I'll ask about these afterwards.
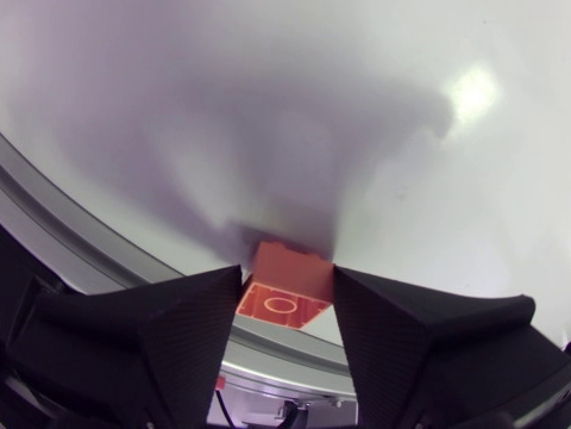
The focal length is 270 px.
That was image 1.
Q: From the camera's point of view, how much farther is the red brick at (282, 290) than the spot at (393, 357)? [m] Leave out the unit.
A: 0.051
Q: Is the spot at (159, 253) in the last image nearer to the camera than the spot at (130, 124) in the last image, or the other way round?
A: spot at (130, 124) in the last image
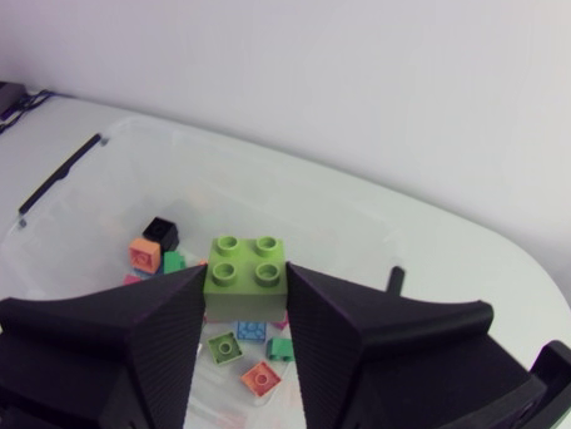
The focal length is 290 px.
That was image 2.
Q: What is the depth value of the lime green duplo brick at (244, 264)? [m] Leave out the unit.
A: 0.109
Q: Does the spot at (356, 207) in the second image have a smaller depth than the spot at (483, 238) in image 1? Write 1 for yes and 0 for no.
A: 0
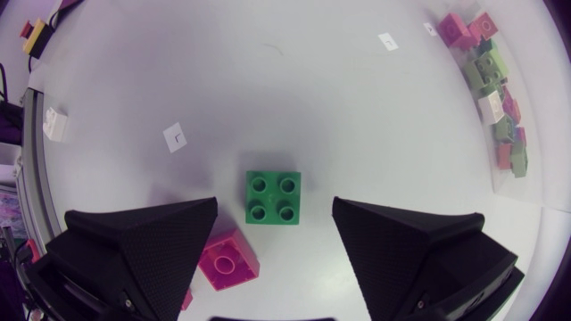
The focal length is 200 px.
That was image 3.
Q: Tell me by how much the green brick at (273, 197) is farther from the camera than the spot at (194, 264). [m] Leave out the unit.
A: 0.037
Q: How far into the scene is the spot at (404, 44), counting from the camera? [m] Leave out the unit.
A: 0.147
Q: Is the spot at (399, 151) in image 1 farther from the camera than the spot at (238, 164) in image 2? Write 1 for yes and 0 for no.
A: 0
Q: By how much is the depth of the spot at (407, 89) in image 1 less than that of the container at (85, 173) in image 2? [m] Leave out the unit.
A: 0.347
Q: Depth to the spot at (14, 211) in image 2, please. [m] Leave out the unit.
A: 0.335
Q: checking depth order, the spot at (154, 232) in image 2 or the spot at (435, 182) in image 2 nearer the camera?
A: spot at (154, 232) in image 2
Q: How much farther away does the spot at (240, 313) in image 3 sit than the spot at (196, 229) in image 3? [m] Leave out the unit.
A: 0.042
